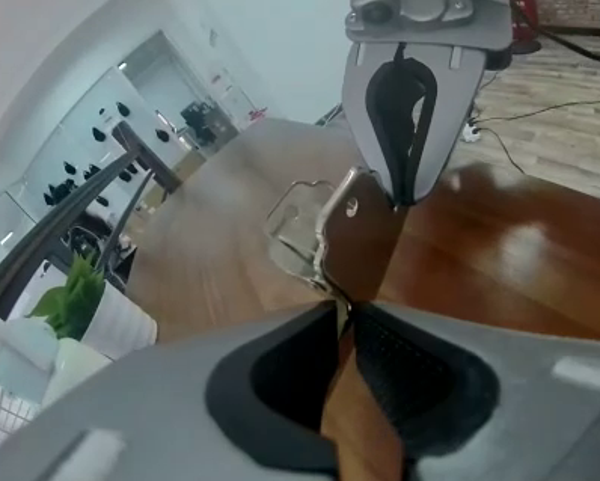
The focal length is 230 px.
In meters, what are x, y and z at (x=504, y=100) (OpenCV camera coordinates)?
(1.389, -0.912, 0.976)

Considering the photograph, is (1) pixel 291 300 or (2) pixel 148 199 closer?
(1) pixel 291 300

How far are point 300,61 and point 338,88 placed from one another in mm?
524

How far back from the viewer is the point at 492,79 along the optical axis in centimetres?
112.8

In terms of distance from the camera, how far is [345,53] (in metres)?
1.894

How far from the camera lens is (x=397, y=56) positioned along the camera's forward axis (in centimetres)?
9.9

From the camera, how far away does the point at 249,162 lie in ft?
1.729

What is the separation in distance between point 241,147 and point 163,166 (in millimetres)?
1666

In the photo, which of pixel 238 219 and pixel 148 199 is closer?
pixel 238 219

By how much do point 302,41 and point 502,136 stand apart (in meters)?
1.990

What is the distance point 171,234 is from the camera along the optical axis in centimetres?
54.7

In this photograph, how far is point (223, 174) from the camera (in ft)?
1.907

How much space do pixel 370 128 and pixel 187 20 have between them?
3.470 meters

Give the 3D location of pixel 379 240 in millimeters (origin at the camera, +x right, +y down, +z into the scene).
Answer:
(45, 1, 128)

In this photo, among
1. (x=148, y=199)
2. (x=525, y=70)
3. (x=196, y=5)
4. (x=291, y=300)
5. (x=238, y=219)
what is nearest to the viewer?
(x=291, y=300)

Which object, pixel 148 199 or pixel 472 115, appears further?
pixel 148 199

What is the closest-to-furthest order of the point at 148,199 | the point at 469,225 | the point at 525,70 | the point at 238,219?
the point at 469,225 → the point at 238,219 → the point at 525,70 → the point at 148,199

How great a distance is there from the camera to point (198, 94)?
427.8 centimetres

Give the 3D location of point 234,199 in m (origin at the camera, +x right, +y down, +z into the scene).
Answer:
(-0.128, -0.075, 0.437)

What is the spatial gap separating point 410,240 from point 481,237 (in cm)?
5.7

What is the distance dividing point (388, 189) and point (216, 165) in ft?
2.202

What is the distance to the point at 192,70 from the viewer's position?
269.3 cm

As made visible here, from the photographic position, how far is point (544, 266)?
9.9 centimetres
